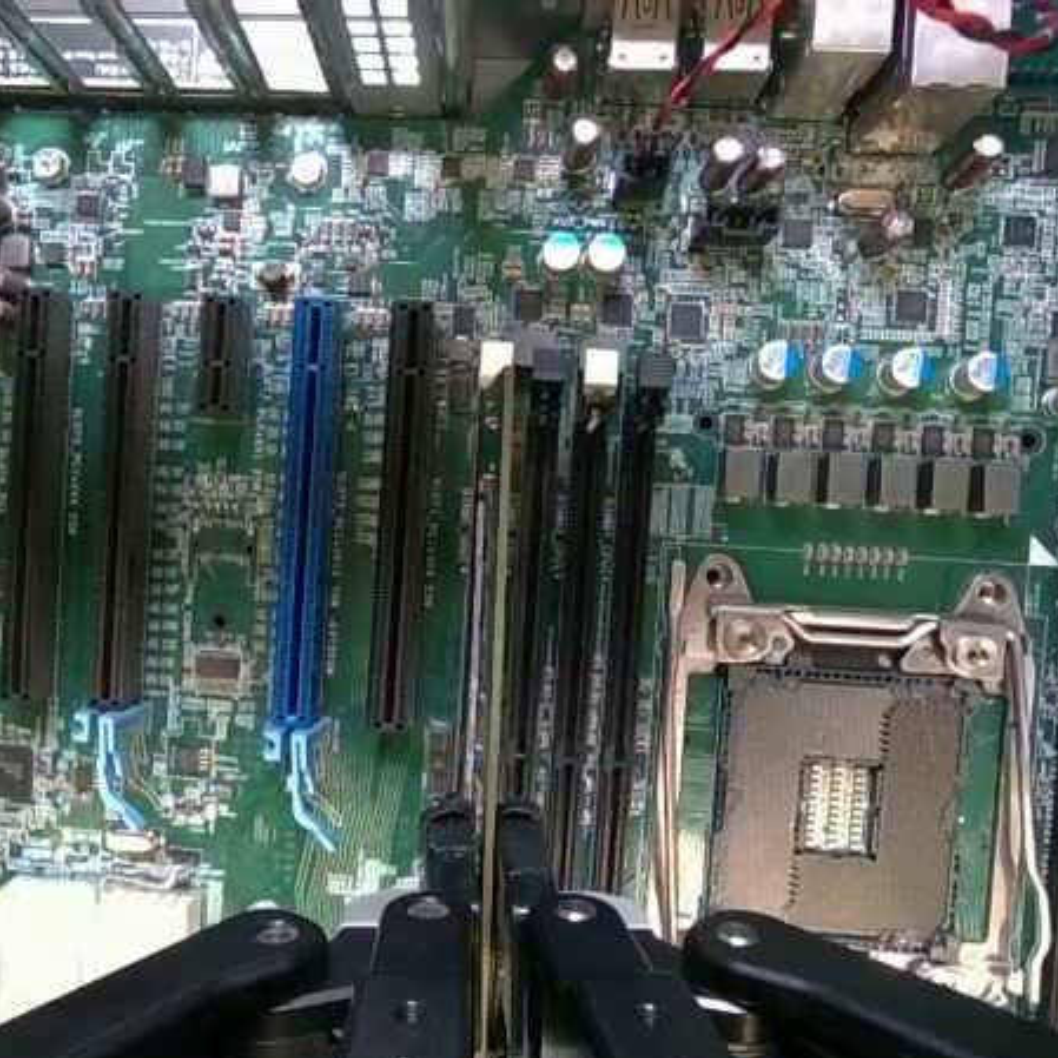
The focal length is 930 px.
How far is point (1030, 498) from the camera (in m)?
0.191
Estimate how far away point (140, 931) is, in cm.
20.1
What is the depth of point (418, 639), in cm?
20.0
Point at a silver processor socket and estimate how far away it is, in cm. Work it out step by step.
Location: (844, 764)
Edge pixels: (659, 763), (1033, 786)
Size in the image = sqrt((1033 - 659)^2 + (786 - 763)^2) = 375 px
True size: about 7.5 cm
Depth = focal length * true size / size in the image = 930 * 7.5 / 375 = 18.6 cm
